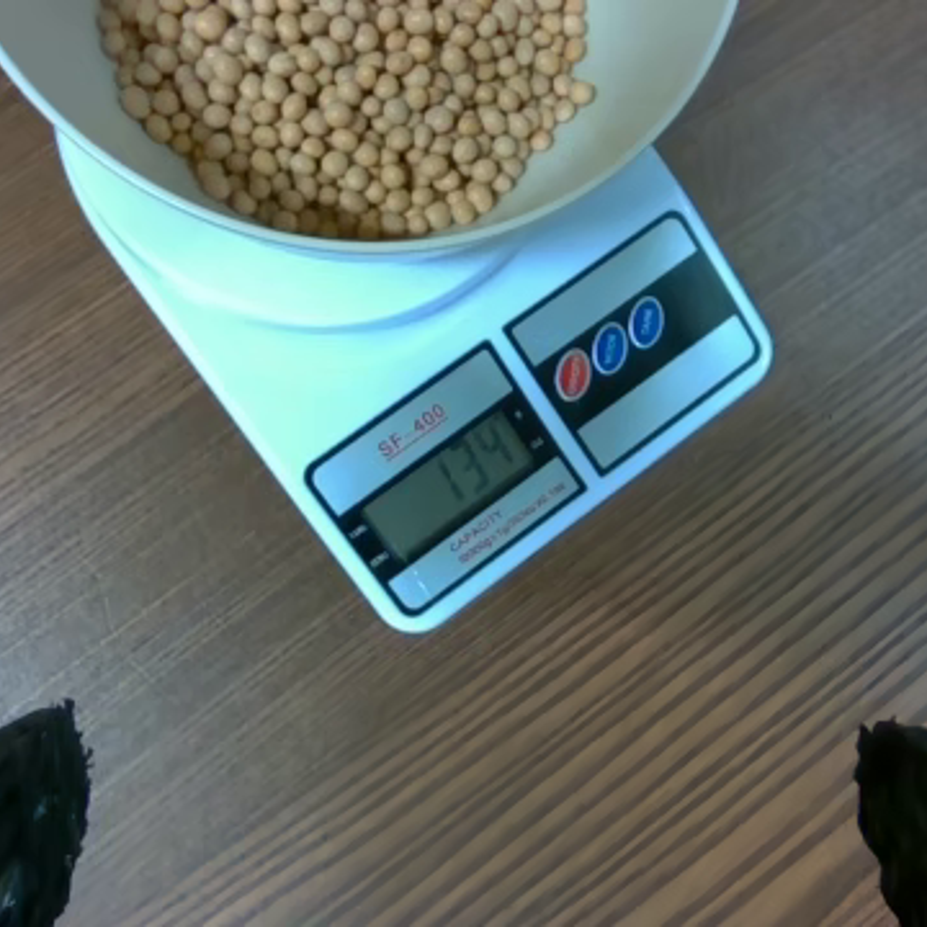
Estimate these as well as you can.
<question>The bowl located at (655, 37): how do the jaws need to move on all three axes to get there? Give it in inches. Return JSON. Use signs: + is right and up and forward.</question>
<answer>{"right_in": 1.6, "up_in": 3.0, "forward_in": 6.5}</answer>
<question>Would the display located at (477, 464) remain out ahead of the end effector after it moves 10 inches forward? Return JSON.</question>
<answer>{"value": false}</answer>
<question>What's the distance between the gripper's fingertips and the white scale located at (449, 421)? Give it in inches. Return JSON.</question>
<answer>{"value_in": 6.3}</answer>
